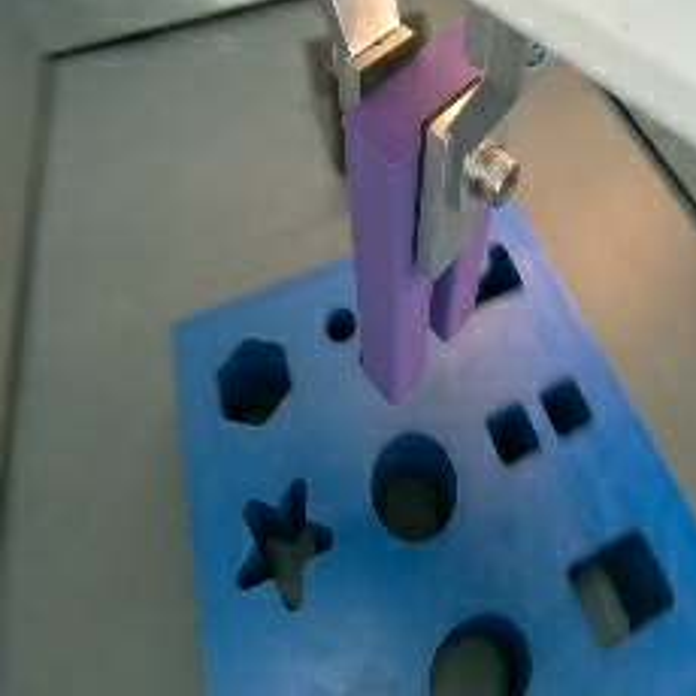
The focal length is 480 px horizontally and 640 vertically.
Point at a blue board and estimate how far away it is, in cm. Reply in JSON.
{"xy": [552, 491], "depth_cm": 23.2}
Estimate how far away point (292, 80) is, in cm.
46.9
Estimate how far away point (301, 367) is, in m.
0.265
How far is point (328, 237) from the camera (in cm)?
37.6
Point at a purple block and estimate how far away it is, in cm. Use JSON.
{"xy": [385, 131], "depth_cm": 12.0}
